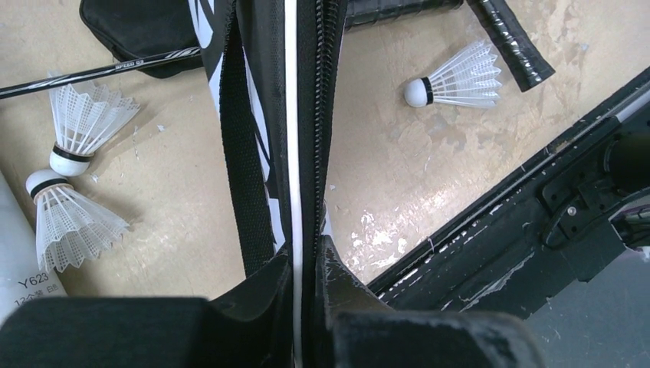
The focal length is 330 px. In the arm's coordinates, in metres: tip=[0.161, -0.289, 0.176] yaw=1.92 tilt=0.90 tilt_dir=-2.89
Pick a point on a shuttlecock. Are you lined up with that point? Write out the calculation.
Shuttlecock: at (80, 228)
Spot straight below the gripper: (312, 242)
Gap right in the image ≈ -0.161 m
Gap up in the image ≈ 0.000 m
Image right, in the arm's axes = (cos(yaw), sin(yaw)) = (cos(1.92), sin(1.92)) = (-0.342, 0.940)
Image up, in the arm's axes = (-sin(yaw), cos(yaw)) = (-0.940, -0.342)
Move = gap right * image right + gap up * image up = -0.161 * (-0.342, 0.940) + 0.000 * (-0.940, -0.342) = (0.055, -0.151) m
Goal = tip + move = (0.161, -0.289) + (0.055, -0.151) = (0.216, -0.440) m
Distance to move = sqrt(0.055^2 + (-0.151)^2) = 0.161 m
Lined up (within 0.02 m)? 0.161 >= 0.02, so no
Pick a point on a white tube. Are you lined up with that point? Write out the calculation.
White tube: at (27, 284)
Spot straight below the gripper: (312, 242)
Gap right in the image ≈ -0.197 m
Gap up in the image ≈ -0.040 m
Image right, in the arm's axes = (cos(yaw), sin(yaw)) = (cos(1.92), sin(1.92)) = (-0.342, 0.940)
Image up, in the arm's axes = (-sin(yaw), cos(yaw)) = (-0.940, -0.342)
Move = gap right * image right + gap up * image up = -0.197 * (-0.342, 0.940) + (-0.040) * (-0.940, -0.342) = (0.105, -0.172) m
Goal = tip + move = (0.161, -0.289) + (0.105, -0.172) = (0.266, -0.461) m
Distance to move = sqrt(0.105^2 + (-0.172)^2) = 0.202 m
Lined up (within 0.02 m)? 0.202 >= 0.02, so no
